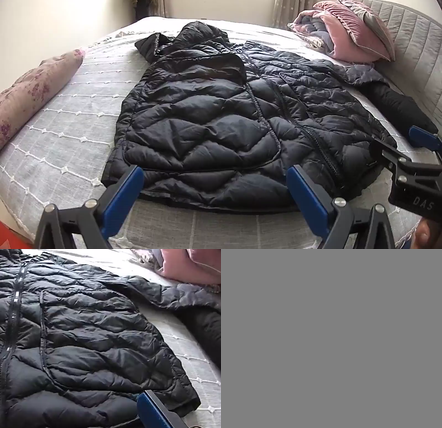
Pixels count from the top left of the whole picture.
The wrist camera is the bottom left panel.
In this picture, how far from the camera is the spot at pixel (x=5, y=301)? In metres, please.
0.310 m
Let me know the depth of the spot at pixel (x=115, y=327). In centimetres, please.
34.2 cm
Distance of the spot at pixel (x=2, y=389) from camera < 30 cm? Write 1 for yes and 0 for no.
1
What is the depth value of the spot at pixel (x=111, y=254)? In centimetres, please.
101.4 cm
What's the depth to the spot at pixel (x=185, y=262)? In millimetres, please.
913 mm
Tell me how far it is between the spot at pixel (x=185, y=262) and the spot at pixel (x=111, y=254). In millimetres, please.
412 mm
